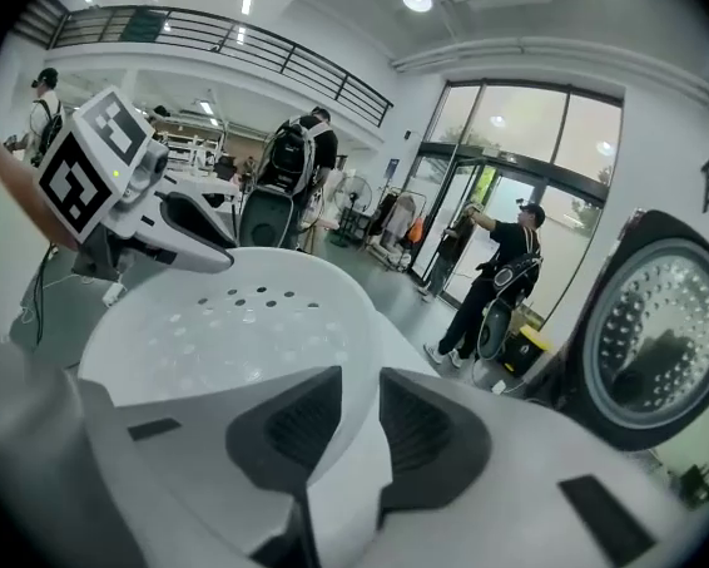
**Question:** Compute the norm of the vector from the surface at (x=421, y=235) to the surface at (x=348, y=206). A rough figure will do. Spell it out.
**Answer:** one hundred sixty-six centimetres

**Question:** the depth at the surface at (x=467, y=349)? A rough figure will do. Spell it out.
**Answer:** one hundred sixty centimetres

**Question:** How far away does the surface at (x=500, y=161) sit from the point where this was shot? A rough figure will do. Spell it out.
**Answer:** two hundred twenty-one centimetres

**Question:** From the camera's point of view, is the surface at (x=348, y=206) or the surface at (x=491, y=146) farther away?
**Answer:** the surface at (x=348, y=206)

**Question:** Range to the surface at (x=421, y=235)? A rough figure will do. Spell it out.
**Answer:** three hundred forty-six centimetres

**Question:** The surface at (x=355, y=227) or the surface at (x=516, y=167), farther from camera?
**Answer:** the surface at (x=355, y=227)

